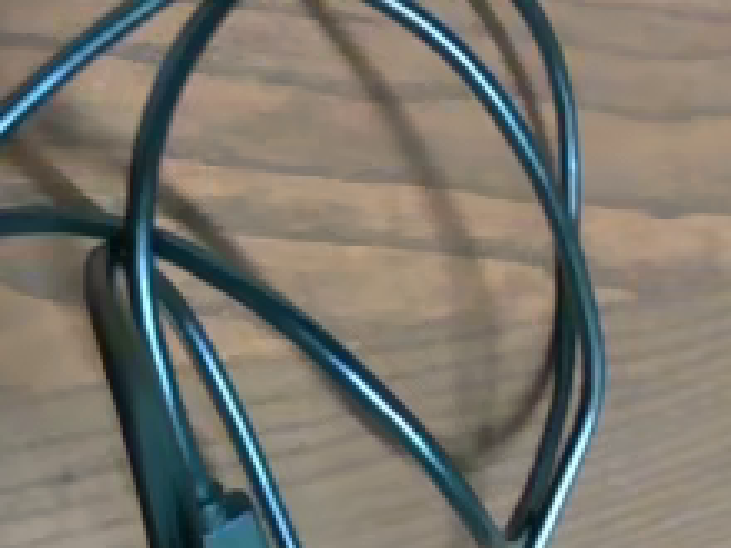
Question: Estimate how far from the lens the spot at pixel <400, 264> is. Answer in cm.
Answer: 24.2

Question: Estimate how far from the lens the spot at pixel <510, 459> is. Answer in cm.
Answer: 25.5

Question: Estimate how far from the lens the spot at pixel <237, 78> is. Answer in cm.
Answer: 22.1

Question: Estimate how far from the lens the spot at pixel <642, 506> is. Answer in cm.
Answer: 28.3

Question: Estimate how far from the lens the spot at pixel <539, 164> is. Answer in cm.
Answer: 25.9

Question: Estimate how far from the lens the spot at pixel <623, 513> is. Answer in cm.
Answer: 27.8

